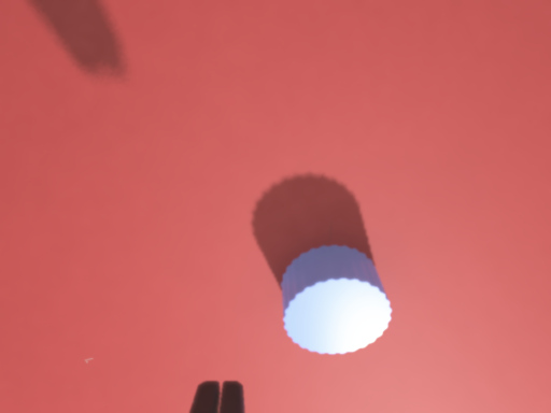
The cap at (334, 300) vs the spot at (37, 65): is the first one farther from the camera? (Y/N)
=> Y.
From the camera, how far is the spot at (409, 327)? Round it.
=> The camera is 6 inches from the spot at (409, 327).
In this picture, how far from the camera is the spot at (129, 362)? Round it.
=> That's 7 inches.
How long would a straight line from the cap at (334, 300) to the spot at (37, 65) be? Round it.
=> Somewhere around 4 inches.
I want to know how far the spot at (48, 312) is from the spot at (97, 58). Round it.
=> It comes to 4 inches.
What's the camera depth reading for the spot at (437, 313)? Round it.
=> Maybe 6 inches.
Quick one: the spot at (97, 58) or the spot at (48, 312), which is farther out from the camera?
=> Probably the spot at (48, 312).
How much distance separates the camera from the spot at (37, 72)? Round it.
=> It's roughly 4 inches from the lens.
